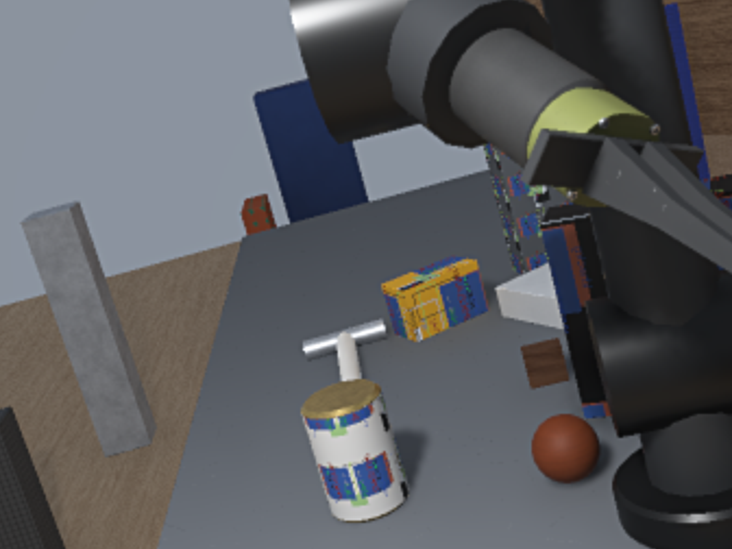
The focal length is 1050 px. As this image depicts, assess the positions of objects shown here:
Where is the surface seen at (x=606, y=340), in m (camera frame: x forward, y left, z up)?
(0.738, -0.171, -0.047)

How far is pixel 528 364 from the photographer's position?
43.66 inches

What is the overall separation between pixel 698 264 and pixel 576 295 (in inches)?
9.91

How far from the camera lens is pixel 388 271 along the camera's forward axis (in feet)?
5.668

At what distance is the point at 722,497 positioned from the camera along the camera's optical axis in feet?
2.470

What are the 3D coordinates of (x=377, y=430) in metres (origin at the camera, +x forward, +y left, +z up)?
(0.924, -0.011, -0.137)

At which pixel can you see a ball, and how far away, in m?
(565,447), 0.875 m

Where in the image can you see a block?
(545, 362)

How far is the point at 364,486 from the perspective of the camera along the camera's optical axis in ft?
3.036

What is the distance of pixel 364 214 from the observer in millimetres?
2212

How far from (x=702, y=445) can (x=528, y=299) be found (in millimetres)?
556

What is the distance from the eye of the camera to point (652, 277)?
726mm

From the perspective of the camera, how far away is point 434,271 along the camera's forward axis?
1384mm

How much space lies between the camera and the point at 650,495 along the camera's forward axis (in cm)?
78.3

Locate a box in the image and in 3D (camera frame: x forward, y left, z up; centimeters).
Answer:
[434, 297], at (135.9, -9.0, -3.0)

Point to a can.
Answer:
(356, 452)
